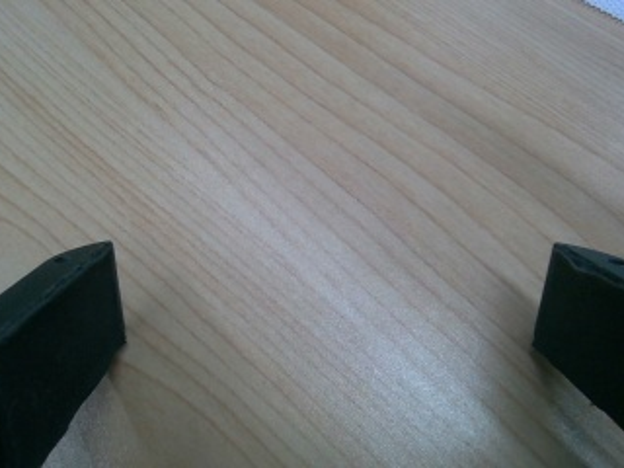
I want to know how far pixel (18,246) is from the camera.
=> 10 centimeters
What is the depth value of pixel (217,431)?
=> 9 centimeters
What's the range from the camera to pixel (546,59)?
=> 14 centimeters
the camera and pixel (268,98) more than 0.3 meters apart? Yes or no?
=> no
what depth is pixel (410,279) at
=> 10 centimeters
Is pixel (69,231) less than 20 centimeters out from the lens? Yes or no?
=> yes
